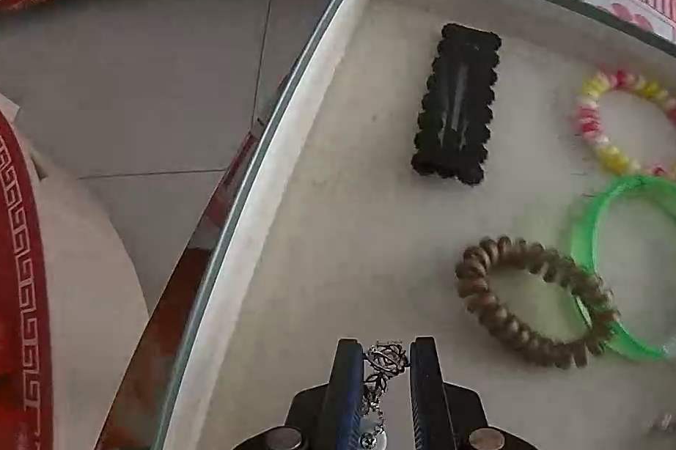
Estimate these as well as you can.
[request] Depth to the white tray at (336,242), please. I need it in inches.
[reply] That's 6.4 inches.
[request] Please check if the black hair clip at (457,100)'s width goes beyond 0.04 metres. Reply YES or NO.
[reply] NO.
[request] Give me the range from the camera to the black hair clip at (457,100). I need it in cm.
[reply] Depth: 17.7 centimetres.
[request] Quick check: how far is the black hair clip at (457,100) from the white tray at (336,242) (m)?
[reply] Roughly 0.076 metres in a straight line.
